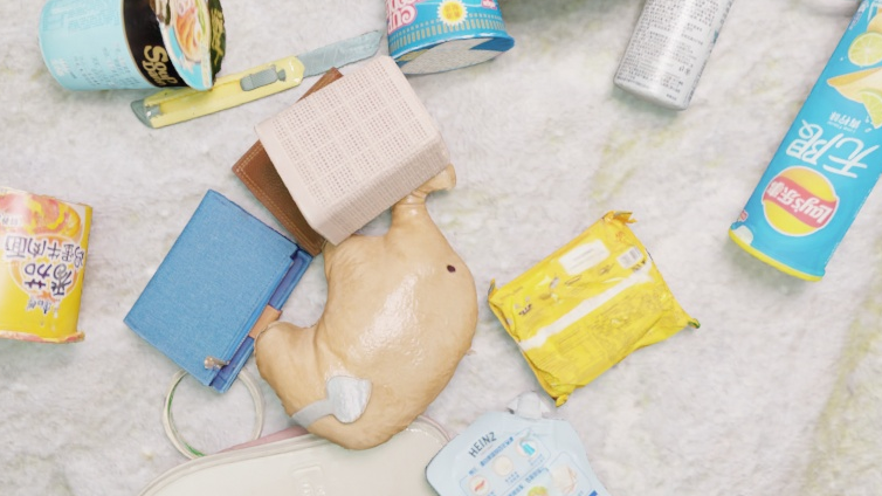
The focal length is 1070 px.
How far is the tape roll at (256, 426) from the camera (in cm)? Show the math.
Endpoints: (161, 416), (265, 416)
Actual size ≈ 8.5 cm
Size in pixels = 265 - 161 = 104 px
Distance = focal length * actual size / size in pixels = 1070 * 8.5 / 104 = 87.5 cm
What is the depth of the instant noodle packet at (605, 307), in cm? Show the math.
Endpoints: (520, 351), (656, 267)
Actual size ≈ 12.0 cm
Size in pixels = sqrt((656 - 520)^2 + (351 - 267)^2) = 160 px
Distance = focal length * actual size / size in pixels = 1070 * 12.0 / 160 = 80.2 cm
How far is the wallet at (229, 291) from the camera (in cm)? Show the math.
Endpoints: (264, 222), (172, 361)
Actual size ≈ 13.4 cm
Size in pixels = sqrt((264 - 172)^2 + (361 - 222)^2) = 167 px
Distance = focal length * actual size / size in pixels = 1070 * 13.4 / 167 = 85.9 cm
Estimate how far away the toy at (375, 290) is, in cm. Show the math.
Endpoints: (455, 173), (279, 401)
Actual size ≈ 21.9 cm
Size in pixels = sqrt((455 - 279)^2 + (401 - 173)^2) = 288 px
Distance = focal length * actual size / size in pixels = 1070 * 21.9 / 288 = 81.4 cm
